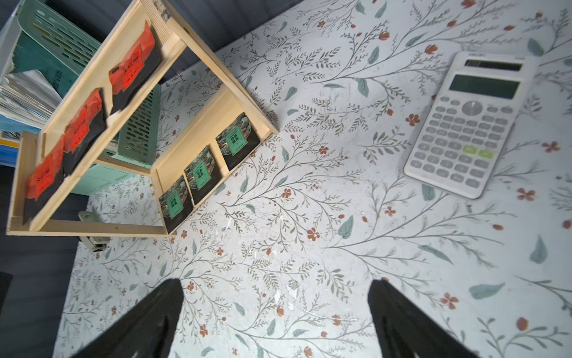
Query: What depth would a depth sensor at the camera report for pixel 246,134?
Result: 14.9 inches
Query: Which sits in front relative to the camera, pixel 302,92 or pixel 59,201?
Result: Pixel 59,201
Query: How far from the camera would you say pixel 180,343 is?
Result: 14.2 inches
Query: Along the viewing direction, how far away is pixel 312,234?
Result: 12.1 inches
Query: Tell me the distance from the viewpoint to pixel 383,227.
Result: 10.5 inches
Query: Checking: how far is pixel 246,134 from pixel 302,92?
Result: 5.1 inches
Query: From the camera, how far is pixel 99,103?
Result: 9.5 inches
